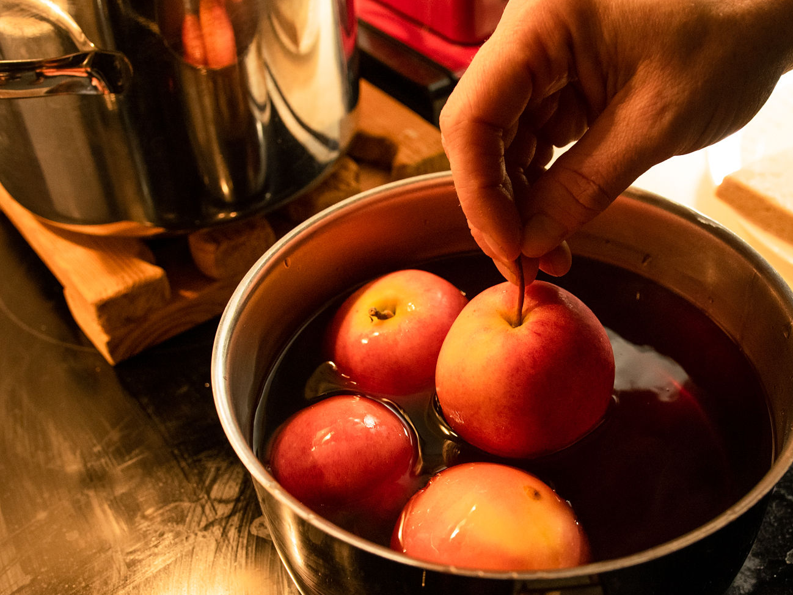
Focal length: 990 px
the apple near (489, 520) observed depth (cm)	33.2
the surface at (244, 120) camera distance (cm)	45.8
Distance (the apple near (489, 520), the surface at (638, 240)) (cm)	15.5
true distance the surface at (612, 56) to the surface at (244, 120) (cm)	18.6
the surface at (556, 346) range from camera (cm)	37.3
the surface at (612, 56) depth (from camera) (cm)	36.3
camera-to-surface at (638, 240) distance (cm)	42.8
